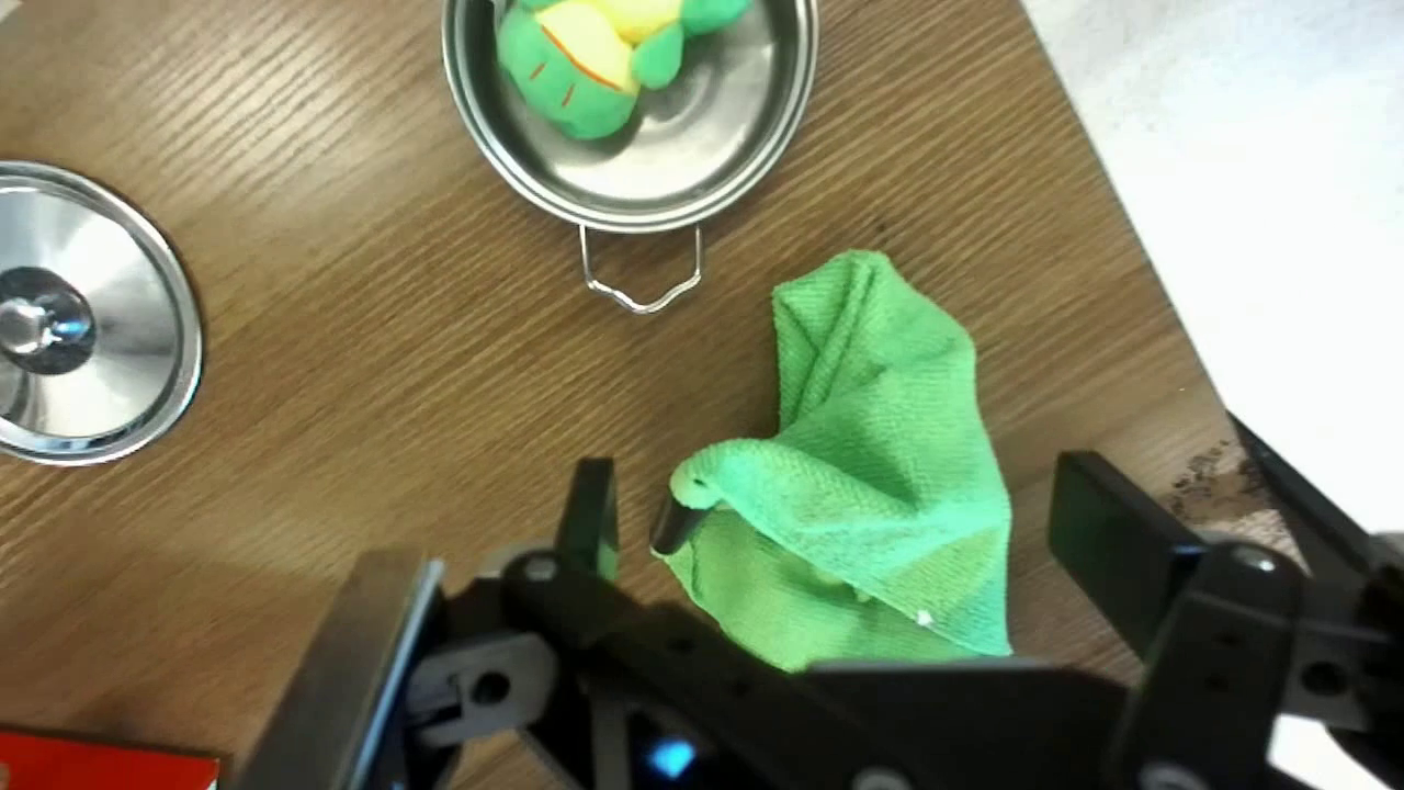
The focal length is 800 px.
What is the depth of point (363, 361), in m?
0.266
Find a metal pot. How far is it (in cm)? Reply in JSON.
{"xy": [690, 144], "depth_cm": 24.8}
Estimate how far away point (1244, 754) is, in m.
0.072
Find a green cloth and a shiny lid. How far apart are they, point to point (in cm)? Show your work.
Green cloth: at (878, 472), depth ≈ 21.2 cm
Shiny lid: at (121, 317), depth ≈ 25.5 cm
Gap across the image ≈ 23.4 cm
Depth gap = 25.5 - 21.2 = 4.3 cm
Total distance = √(gap across the image² + depth gap²) = √(23.4² + 4.3²) = 23.8 cm
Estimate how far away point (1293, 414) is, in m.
1.097
